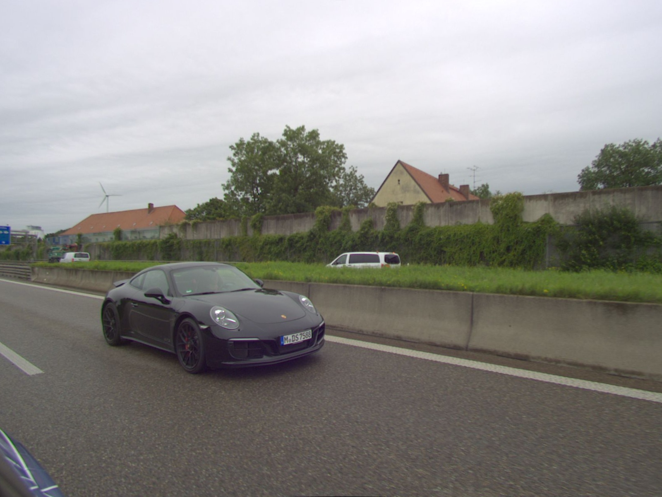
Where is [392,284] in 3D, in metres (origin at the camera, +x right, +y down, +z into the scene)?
(1.08, 0.62, 7.22)

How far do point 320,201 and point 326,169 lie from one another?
5.07 meters

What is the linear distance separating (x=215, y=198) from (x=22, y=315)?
64233 mm

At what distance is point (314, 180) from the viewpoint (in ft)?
150

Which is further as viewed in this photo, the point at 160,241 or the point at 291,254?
the point at 160,241

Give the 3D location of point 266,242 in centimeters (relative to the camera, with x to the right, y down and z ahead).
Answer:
(-695, -64, 4503)

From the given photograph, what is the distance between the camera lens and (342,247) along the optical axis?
3946 centimetres

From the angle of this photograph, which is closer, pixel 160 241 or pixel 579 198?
pixel 579 198

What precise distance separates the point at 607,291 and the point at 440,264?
442cm

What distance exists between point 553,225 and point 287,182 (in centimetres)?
2947

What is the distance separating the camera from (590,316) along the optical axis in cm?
501

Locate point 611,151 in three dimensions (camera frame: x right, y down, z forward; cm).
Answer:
(4265, -1438, 6150)

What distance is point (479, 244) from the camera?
31050mm

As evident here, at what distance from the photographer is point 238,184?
50464mm

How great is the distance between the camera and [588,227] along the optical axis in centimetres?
2641

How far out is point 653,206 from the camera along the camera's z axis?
82.3 ft

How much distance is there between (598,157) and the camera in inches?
2666

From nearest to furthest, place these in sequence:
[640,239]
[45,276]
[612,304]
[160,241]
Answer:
1. [612,304]
2. [45,276]
3. [640,239]
4. [160,241]

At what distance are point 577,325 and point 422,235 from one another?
2890cm

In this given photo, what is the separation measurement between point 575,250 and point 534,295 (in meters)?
25.5

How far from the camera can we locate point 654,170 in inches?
2417

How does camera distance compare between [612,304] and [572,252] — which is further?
[572,252]

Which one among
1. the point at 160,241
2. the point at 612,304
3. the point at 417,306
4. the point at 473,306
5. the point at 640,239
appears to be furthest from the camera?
the point at 160,241
